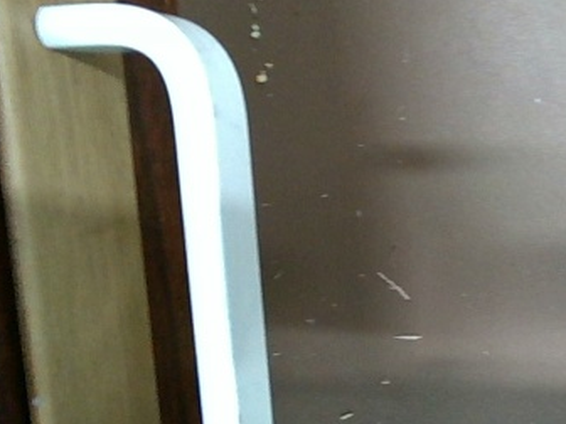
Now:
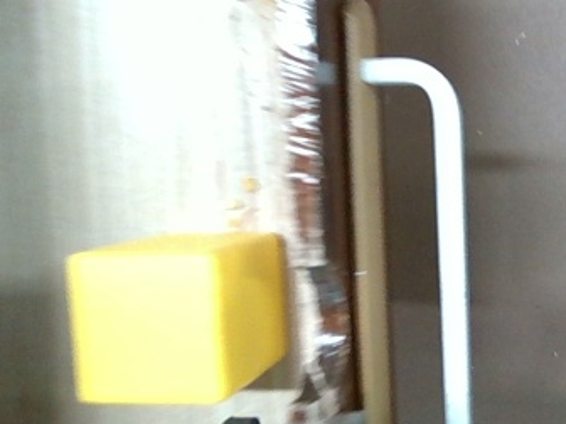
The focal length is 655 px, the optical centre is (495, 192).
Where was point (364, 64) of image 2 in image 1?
moved
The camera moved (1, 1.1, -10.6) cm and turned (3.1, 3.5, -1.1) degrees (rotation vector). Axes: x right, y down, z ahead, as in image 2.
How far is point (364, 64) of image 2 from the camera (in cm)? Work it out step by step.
Same point in image 1: it moved, so can't triangulate
Depth: about 21.0 cm
